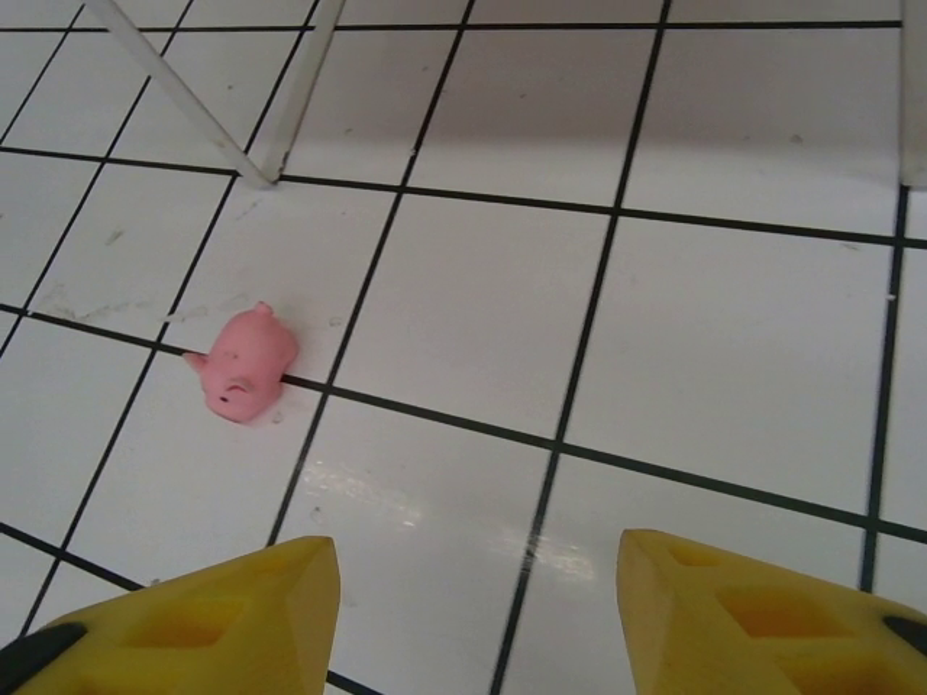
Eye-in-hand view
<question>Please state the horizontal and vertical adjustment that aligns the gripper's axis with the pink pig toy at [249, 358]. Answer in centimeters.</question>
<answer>8.9 cm to the left, 3.2 cm down</answer>
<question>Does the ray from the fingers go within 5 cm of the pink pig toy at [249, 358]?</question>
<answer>no</answer>
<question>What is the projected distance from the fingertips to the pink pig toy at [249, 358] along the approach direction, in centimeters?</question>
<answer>~13.7 cm</answer>
